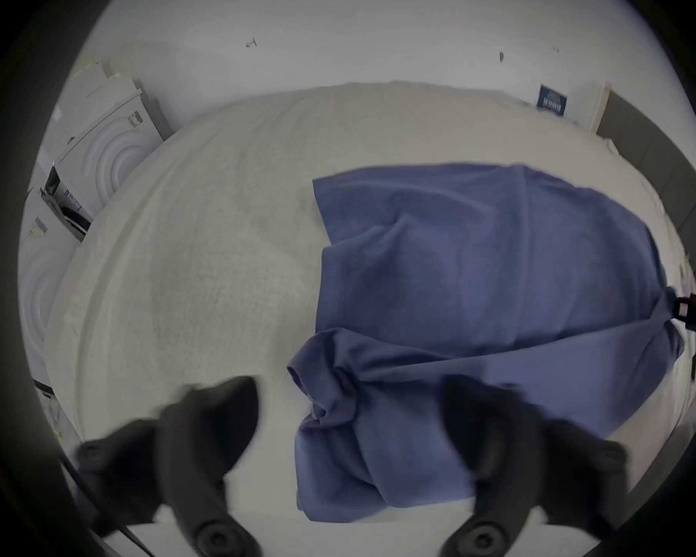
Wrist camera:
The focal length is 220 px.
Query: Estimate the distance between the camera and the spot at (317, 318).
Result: I'd estimate 16 centimetres.
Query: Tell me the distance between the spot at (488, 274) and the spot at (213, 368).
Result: 25 centimetres
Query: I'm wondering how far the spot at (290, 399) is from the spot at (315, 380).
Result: Best guess: 4 centimetres.
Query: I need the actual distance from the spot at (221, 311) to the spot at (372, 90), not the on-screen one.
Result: About 65 centimetres apart.
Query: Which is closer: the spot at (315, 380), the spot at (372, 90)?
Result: The spot at (315, 380), it seems.
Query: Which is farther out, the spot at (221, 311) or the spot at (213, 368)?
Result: The spot at (221, 311), it's more distant.
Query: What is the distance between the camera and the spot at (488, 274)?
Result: That's 16 centimetres.
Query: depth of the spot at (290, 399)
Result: Depth: 14 centimetres.
